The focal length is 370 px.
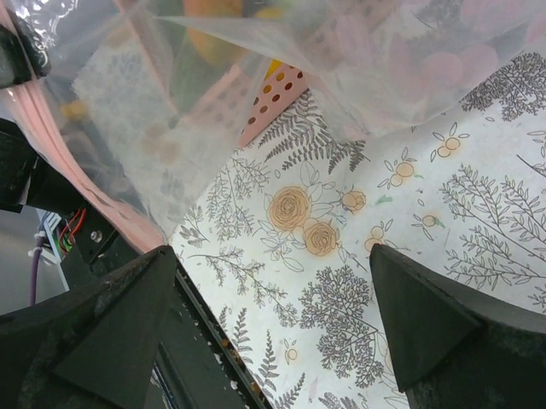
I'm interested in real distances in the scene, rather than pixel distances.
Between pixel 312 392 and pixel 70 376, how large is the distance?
22.3 cm

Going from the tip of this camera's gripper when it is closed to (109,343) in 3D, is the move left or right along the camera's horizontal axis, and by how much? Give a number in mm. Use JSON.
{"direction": "left", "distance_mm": 40}

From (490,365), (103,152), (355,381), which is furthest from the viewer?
(355,381)

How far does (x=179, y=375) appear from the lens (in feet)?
1.059

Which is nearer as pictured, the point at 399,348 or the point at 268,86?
the point at 399,348

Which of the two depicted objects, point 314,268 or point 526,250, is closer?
point 526,250

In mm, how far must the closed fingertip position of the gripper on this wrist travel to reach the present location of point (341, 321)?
142

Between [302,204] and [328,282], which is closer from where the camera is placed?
[328,282]

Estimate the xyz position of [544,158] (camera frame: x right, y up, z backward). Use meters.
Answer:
(0.172, 0.029, -0.231)

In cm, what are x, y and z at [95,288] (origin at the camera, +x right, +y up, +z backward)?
(-4.7, -2.2, -9.8)

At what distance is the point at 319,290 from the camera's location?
0.921 ft

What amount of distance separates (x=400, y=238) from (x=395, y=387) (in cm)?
9.9

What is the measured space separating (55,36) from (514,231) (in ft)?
0.831

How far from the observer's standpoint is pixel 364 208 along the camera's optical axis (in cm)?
28.2

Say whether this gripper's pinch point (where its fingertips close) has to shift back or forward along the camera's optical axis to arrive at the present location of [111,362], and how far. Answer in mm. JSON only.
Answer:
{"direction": "back", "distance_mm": 57}

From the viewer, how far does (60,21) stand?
0.322ft

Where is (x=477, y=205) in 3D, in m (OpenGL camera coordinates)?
(0.135, -0.001, -0.243)

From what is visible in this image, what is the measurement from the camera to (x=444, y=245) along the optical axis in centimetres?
24.5

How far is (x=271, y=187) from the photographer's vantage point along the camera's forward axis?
1.086 ft

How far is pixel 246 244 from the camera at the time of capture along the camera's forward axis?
1.074ft

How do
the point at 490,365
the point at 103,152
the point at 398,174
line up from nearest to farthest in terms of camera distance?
1. the point at 490,365
2. the point at 103,152
3. the point at 398,174

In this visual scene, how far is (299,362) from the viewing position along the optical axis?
0.893 ft

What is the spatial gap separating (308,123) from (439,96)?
0.360 feet

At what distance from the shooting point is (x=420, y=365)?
0.100m

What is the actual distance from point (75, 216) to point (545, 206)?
472 mm

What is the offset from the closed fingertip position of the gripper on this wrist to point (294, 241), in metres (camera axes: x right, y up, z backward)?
(0.018, -0.011, -0.155)

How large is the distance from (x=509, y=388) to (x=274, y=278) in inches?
9.72
